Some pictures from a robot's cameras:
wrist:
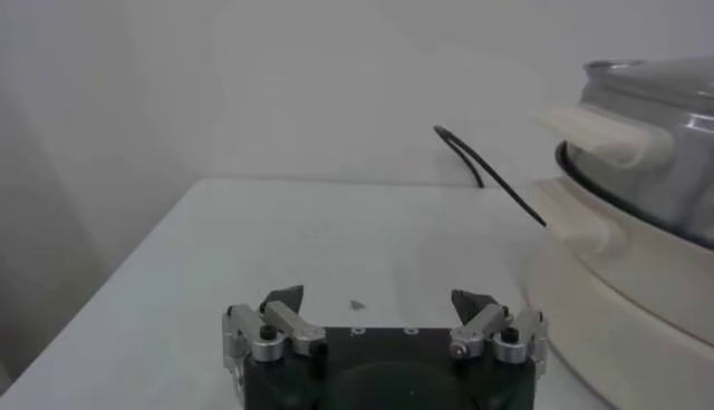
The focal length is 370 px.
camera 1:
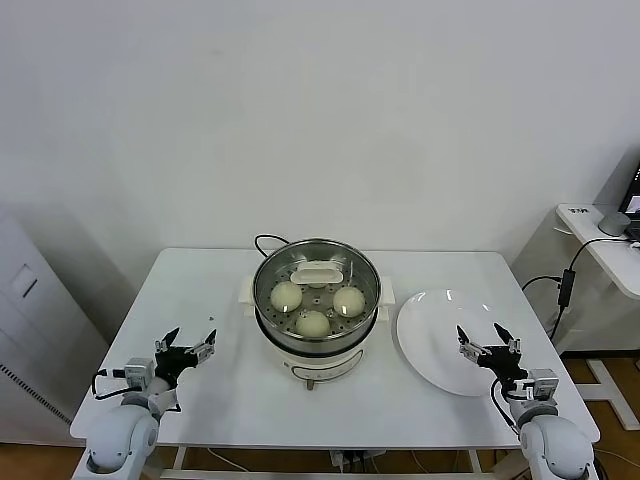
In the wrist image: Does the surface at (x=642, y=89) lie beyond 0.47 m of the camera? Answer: No
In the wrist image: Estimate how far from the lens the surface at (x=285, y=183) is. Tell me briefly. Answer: 0.578 m, roughly.
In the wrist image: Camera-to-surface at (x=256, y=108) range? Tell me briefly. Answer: Close to 0.531 m.
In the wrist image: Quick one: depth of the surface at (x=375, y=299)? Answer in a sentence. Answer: Its depth is about 0.357 m.
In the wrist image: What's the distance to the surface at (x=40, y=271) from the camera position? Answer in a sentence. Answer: It's roughly 0.638 m from the lens.
